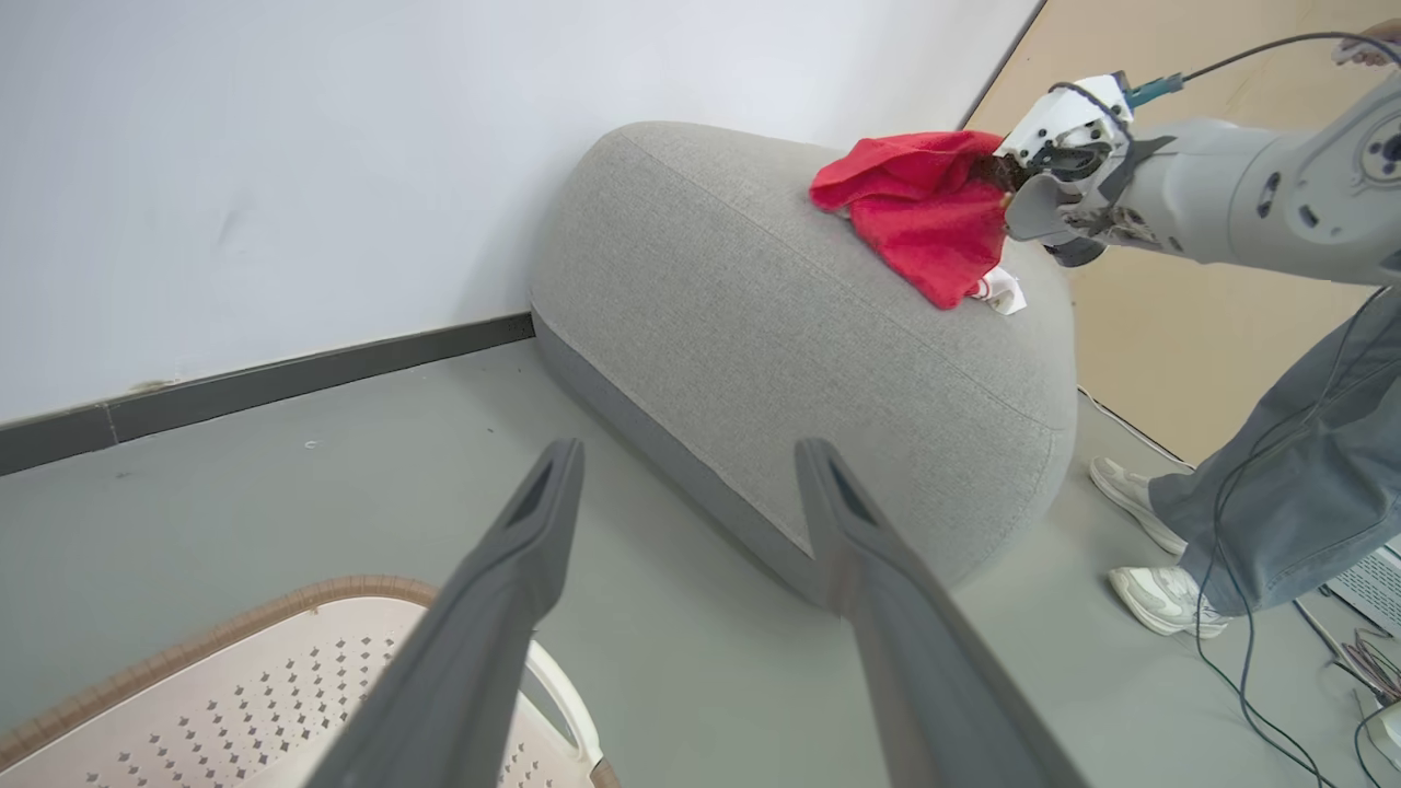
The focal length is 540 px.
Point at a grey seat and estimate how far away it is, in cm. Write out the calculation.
Pixel: (766, 317)
Opposite edges: (539, 233), (1056, 491)
Size in the image = √((1056 - 539)² + (491 - 233)²) = 578 px
Real size ≈ 53.7 cm
Distance = focal length · real size / size in the image = 540 · 53.7 / 578 = 50.2 cm
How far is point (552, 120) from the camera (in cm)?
54.0
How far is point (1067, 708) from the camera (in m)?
0.636
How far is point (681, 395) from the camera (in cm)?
52.1
